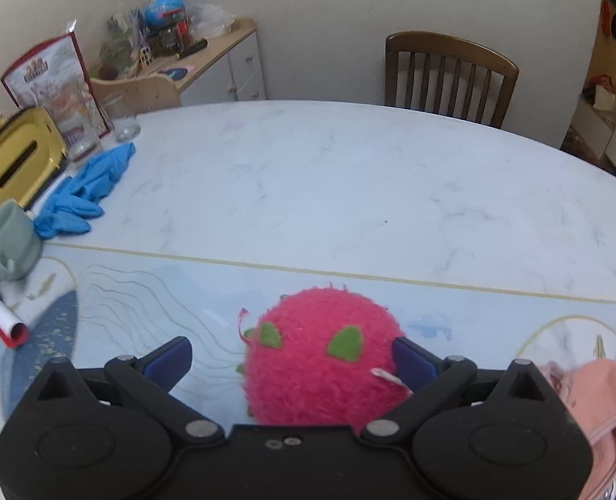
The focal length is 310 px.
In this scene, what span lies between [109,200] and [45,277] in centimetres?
12.9

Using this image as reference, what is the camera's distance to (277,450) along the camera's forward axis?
2.07 inches

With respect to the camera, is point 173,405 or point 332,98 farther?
point 332,98

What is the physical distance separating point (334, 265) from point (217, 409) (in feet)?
0.485

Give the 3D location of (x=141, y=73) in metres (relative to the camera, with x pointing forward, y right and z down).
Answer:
(0.605, -0.408, -0.456)

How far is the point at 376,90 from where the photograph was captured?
939 mm

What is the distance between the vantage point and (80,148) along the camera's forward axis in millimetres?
367

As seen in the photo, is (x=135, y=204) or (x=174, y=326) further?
(x=135, y=204)

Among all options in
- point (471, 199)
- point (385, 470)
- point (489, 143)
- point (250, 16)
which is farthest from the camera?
point (250, 16)

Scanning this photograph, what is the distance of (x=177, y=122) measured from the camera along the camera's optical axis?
437 millimetres

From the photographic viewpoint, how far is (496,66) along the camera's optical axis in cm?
68.4

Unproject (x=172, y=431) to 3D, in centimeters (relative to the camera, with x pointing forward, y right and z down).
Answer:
(5.6, -3.0, 4.0)

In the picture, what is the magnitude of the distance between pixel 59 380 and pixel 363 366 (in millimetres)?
121

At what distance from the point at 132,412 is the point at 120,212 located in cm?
32.9

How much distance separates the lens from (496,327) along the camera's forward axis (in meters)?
0.217

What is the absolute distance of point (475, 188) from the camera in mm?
314

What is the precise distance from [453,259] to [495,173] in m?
0.167

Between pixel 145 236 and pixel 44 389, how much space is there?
254 mm

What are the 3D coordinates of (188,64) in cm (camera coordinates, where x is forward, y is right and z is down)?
(57.3, -26.0, -42.5)

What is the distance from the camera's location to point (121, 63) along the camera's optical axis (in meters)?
0.550

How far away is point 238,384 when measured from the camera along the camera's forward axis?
201mm

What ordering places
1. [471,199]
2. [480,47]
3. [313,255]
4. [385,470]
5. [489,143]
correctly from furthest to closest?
[480,47] > [489,143] > [471,199] > [313,255] > [385,470]

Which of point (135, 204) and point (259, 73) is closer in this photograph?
point (135, 204)
